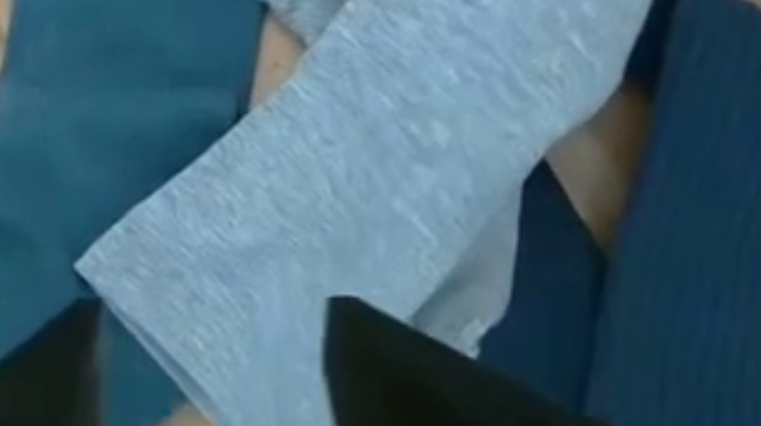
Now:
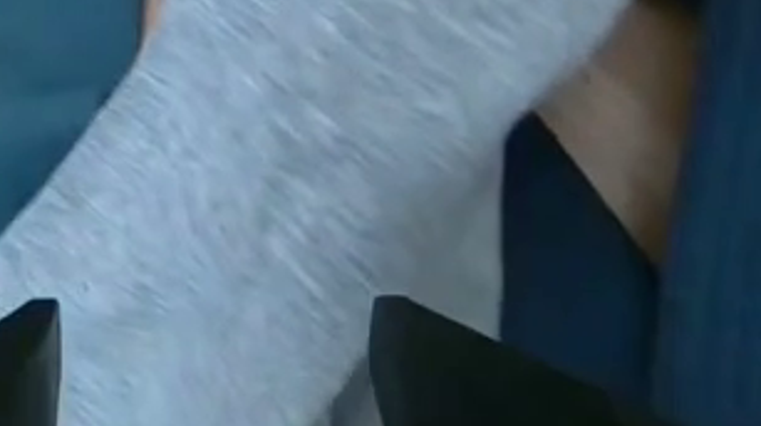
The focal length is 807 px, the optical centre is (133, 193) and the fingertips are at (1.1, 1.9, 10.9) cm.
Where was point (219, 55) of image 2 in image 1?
[360, 80]
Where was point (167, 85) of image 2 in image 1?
[311, 94]
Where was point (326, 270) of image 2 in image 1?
[435, 222]
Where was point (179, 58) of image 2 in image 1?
[324, 78]
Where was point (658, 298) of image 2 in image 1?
[605, 270]
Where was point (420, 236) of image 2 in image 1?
[492, 207]
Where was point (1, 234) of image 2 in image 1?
[163, 184]
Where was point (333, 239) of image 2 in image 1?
[441, 202]
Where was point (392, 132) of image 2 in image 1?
[485, 142]
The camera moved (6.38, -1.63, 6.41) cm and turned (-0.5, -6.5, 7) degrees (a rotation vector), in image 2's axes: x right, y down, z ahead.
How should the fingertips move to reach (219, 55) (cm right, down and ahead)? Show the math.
In image 1: (360, 80)
Lens distortion: small
With the camera's turn undone = (360, 80) rotated by (0.5, 6.5, -7) degrees = (446, 35)
Disparity in x = 446 − 219 = 227 px
Pixels from centre = 446 − 133 = 313 px
Depth = (focal length × move right − pixels from centre × move ahead) ÷ disparity = (807 × 6.38 − 313 × 6.41) ÷ 227 = (5148.66 − 2006.33) ÷ 227 = 3142.33 ÷ 227 = 13.8 cm
Right of the camera = (x − centre x) × depth ÷ focal length = (219 − 133) × 13.8 ÷ 807 = 1.5 cm
Down from the camera = (y − centre y) × depth ÷ focal length = (55 − 193) × 13.8 ÷ 807 = -2.4 cm
From the fingertips = (right, down, depth) − fingertips = (1.5, -2.4, 13.8) − (1.1, 1.9, 10.9) = (0.4, -4.3, 2.9) cm
Between the fingers? no
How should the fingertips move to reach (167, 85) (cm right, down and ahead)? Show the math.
In image 1: (311, 94)
Lens distortion: small
With the camera's turn undone = (311, 94) rotated by (0.5, 6.5, -7) degrees = (395, 56)
Disparity in x = 395 − 167 = 228 px
Pixels from centre = 395 − 133 = 262 px
Depth = (focal length × move right − pixels from centre × move ahead) ÷ disparity = (807 × 6.38 − 262 × 6.41) ÷ 228 = (5148.66 − 1679.42) ÷ 228 = 3469.24 ÷ 228 = 15.2 cm
Right of the camera = (x − centre x) × depth ÷ focal length = (167 − 133) × 15.2 ÷ 807 = 0.6 cm
Down from the camera = (y − centre y) × depth ÷ focal length = (85 − 193) × 15.2 ÷ 807 = -2.0 cm
From the fingertips = (right, down, depth) − fingertips = (0.6, -2.0, 15.2) − (1.1, 1.9, 10.9) = (-0.5, -3.9, 4.3) cm
Between the fingers? no
